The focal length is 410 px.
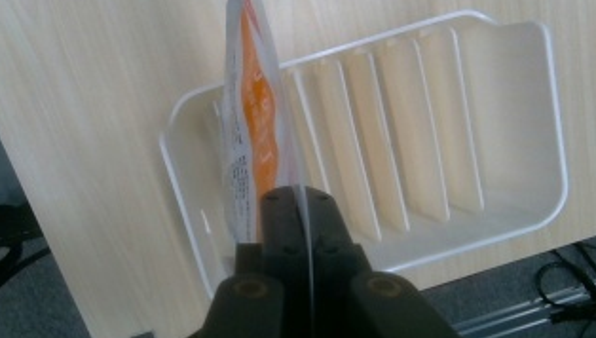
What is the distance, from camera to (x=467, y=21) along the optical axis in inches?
11.34

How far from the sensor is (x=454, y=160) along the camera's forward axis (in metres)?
0.326

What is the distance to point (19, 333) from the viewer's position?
902mm

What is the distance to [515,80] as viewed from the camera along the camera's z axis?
0.284 meters

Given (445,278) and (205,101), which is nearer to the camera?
(205,101)

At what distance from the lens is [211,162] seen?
1.057 ft

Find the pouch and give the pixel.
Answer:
(253, 126)

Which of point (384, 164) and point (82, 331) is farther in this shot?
point (82, 331)

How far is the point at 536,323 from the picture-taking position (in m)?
1.250

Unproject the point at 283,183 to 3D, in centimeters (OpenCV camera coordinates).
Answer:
(-0.5, 0.5, 12.9)

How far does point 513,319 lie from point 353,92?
3.929 feet

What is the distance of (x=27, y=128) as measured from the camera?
297 mm

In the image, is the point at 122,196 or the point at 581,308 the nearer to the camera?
the point at 122,196

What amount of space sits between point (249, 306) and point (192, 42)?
27.6cm

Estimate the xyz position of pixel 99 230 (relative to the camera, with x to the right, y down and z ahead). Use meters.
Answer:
(-0.162, 0.050, 0.319)

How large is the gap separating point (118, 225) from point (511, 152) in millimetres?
301

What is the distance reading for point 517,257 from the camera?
1.278 feet

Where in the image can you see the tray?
[519,143]

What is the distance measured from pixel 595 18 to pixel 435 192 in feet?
0.637
